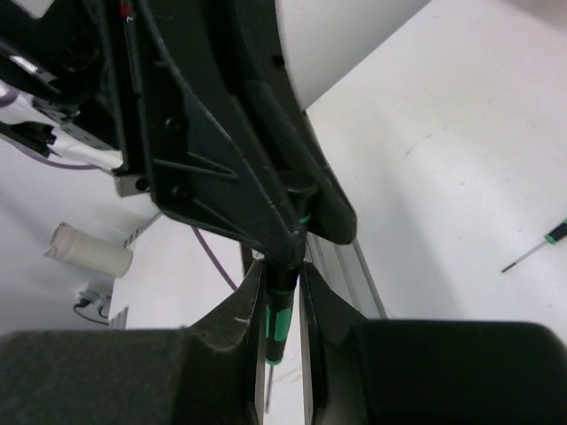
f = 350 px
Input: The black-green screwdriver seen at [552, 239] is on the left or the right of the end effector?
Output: right
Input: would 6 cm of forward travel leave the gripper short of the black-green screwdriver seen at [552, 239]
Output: yes
